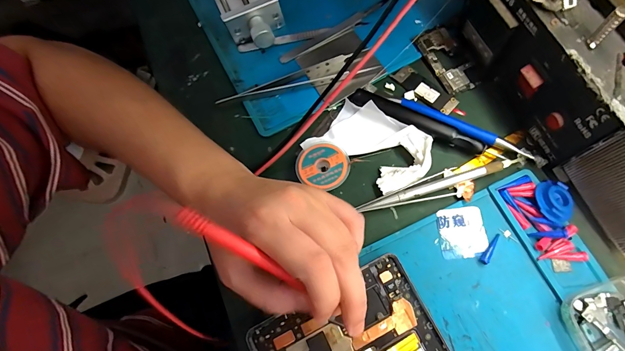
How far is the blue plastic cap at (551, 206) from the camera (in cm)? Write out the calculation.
Edges: (557, 181), (557, 226)
Physical size parallel to the image plane ~ 3.6 cm
Size in the image = 226 - 181 = 45 px
Focal length ~ 310 px
Distance = focal length * physical size / size in the image = 310 * 3.6 / 45 = 24.8 cm
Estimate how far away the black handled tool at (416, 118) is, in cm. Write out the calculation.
Edges: (352, 93), (483, 150)
Physical size parallel to the image plane ~ 12.6 cm
Size in the image = sqrt((483 - 352)**2 + (150 - 93)**2) = 143 px
Distance = focal length * physical size / size in the image = 310 * 12.6 / 143 = 27.3 cm
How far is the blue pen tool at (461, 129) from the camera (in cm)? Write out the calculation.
Edges: (400, 99), (536, 159)
Physical size parallel to the image plane ~ 13.1 cm
Size in the image = sqrt((536 - 400)**2 + (159 - 99)**2) = 149 px
Distance = focal length * physical size / size in the image = 310 * 13.1 / 149 = 27.3 cm
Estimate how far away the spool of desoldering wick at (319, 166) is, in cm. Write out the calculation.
Edges: (295, 166), (350, 166)
Physical size parallel to the image plane ~ 4.7 cm
Size in the image = 350 - 295 = 55 px
Distance = focal length * physical size / size in the image = 310 * 4.7 / 55 = 26.5 cm
